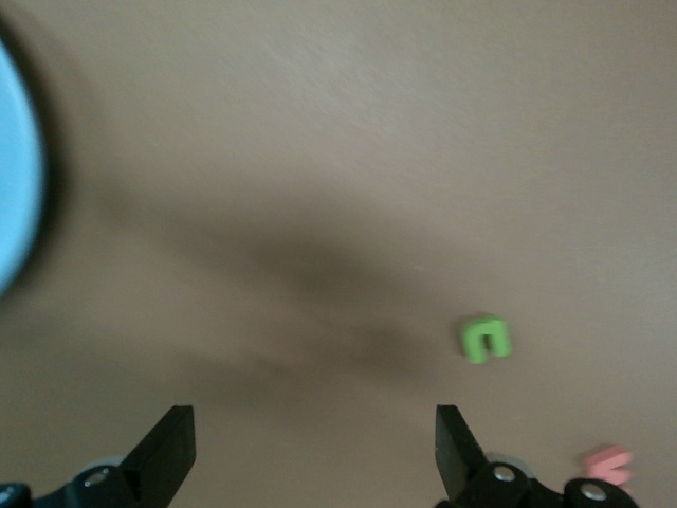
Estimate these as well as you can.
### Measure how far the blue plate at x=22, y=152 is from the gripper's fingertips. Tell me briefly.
Straight-line range from the fingertips to the blue plate at x=22, y=152: 179 millimetres.

